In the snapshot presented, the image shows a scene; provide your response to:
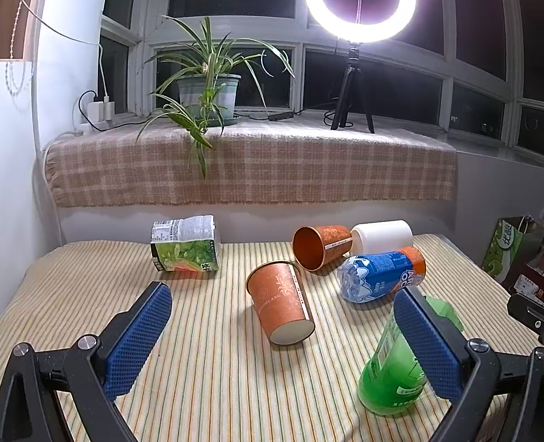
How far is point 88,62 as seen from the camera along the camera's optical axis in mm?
536

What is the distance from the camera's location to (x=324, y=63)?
3.626 feet

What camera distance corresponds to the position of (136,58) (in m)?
0.925

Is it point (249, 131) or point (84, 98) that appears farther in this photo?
point (84, 98)

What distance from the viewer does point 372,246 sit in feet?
1.336

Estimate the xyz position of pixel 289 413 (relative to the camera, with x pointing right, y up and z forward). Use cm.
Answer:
(1.5, -18.6, 21.3)

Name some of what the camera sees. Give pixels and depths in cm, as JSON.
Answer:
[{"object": "orange paper cup", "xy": [281, 303], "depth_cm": 28.4}, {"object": "green carton", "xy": [185, 245], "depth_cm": 37.0}, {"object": "green bottle", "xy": [396, 367], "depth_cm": 17.7}, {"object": "table", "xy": [213, 393], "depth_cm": 22.8}, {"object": "white cylinder", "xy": [382, 236], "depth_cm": 41.3}]

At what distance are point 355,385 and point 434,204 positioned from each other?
0.511 metres

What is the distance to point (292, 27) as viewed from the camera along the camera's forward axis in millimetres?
986

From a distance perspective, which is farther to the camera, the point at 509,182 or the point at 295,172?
the point at 509,182

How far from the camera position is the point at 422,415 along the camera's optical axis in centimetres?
19.1

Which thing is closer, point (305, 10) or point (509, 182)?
point (509, 182)

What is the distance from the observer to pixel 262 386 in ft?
0.792

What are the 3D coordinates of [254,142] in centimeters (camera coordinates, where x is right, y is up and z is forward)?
(-3.2, 14.0, 47.0)

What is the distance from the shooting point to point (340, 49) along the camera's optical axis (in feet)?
3.535

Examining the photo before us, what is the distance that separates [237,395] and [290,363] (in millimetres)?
71

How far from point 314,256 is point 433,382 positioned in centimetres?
38.3

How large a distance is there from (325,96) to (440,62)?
0.755 metres
